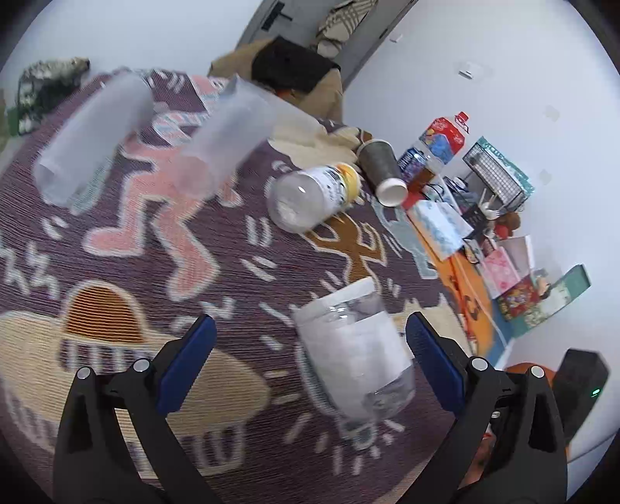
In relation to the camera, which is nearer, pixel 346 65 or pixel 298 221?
pixel 298 221

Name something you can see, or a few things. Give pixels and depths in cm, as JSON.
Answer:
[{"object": "dark grey paper cup", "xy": [381, 170], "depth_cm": 43.5}, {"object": "yellow cap", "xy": [350, 182], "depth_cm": 29.0}, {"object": "woven table cloth", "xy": [240, 249], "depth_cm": 21.7}, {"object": "white paper label", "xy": [352, 349], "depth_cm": 14.9}]

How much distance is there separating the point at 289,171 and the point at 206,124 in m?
0.157

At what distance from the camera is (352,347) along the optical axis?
0.489 ft

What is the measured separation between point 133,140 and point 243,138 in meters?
0.149

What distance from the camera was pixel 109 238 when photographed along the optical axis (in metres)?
0.146

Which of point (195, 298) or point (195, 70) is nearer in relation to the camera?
point (195, 298)

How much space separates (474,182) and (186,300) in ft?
3.463

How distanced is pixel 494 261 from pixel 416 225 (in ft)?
1.210

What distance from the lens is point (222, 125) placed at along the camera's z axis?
22.2cm

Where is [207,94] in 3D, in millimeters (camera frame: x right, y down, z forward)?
(-187, -282, 338)

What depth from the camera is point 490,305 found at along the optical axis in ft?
1.773

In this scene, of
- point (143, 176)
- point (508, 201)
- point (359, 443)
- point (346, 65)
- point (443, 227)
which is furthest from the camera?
point (346, 65)

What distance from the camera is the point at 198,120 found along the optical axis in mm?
308

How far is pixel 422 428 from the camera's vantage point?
18.9 cm

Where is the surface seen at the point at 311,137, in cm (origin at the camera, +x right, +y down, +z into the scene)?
(0.4, -21.5, 42.6)

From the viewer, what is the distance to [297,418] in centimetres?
14.9

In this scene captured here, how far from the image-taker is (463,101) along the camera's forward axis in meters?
0.813
